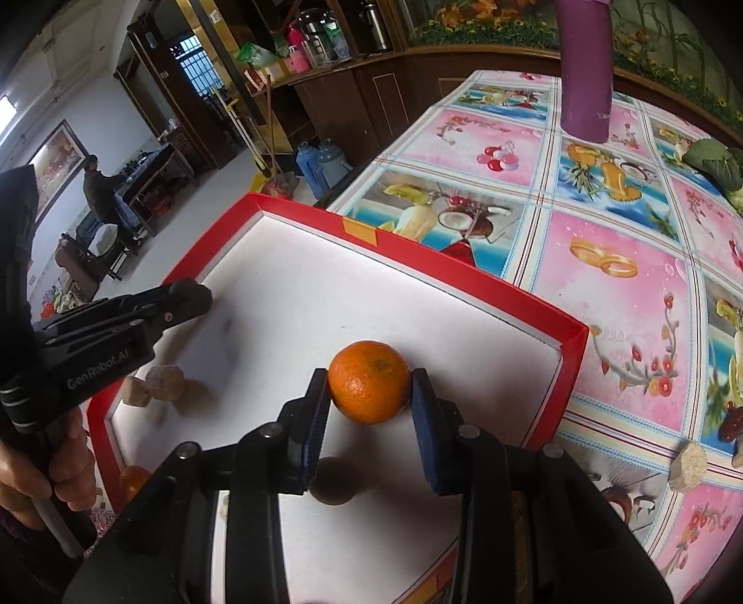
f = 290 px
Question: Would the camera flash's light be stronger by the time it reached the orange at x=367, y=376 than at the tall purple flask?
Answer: yes

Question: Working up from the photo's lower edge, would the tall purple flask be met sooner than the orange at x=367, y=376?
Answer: no

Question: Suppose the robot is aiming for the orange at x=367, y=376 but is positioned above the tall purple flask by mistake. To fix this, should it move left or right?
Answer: left

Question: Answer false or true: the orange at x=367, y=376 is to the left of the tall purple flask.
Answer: true

